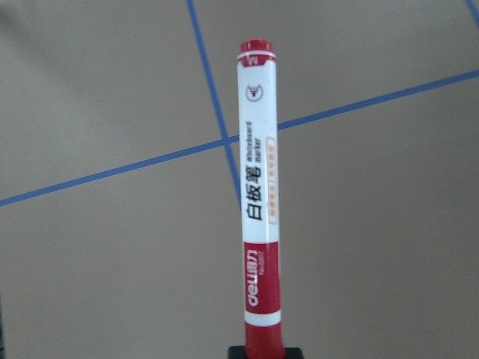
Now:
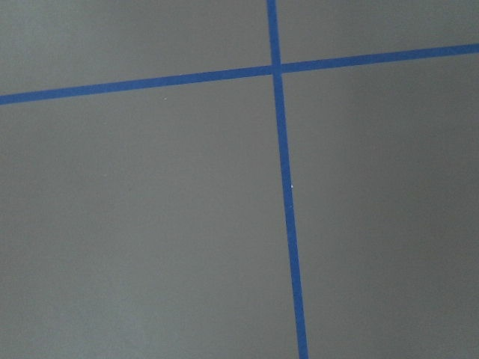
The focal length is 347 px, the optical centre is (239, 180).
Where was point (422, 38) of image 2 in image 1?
[350, 95]
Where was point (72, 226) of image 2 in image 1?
[101, 260]
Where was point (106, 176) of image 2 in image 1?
[126, 219]
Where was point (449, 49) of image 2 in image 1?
[373, 100]
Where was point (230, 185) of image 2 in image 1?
[216, 218]
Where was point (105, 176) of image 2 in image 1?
[125, 220]
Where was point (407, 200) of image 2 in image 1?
[359, 217]
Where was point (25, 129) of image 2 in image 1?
[71, 192]
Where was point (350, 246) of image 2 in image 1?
[317, 260]
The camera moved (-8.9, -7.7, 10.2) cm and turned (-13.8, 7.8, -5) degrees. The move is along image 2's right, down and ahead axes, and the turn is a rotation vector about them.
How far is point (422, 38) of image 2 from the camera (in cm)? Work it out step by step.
Same point in image 1: (350, 95)
Lens distortion: small
With the camera's turn undone = (350, 95) rotated by (13.8, -7.8, 5) degrees = (318, 13)
Disparity in x = 318 - 422 = -104 px
Pixels from centre = 318 - 239 = 79 px
Depth = (focal length · move right - pixels from centre · move ahead) / disparity = (347 · (-8.9) - 79 · 10.2) / (-104) = (-3088.3 - 805.8) / (-104) = -3894.1 / (-104) = 37.4 cm
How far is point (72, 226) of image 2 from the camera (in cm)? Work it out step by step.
Same point in image 1: (101, 260)
Lens distortion: small
With the camera's turn undone = (101, 260) rotated by (13.8, -7.8, 5) degrees = (43, 163)
Disparity in y = 163 - 226 = -63 px
Pixels from centre = 163 - 180 = -17 px
Depth = (focal length · move down - pixels from centre · move ahead) / disparity = (347 · (-7.7) - (-17) · 10.2) / (-63) = (-2671.9 - (-173.4)) / (-63) = -2498.5 / (-63) = 39.7 cm
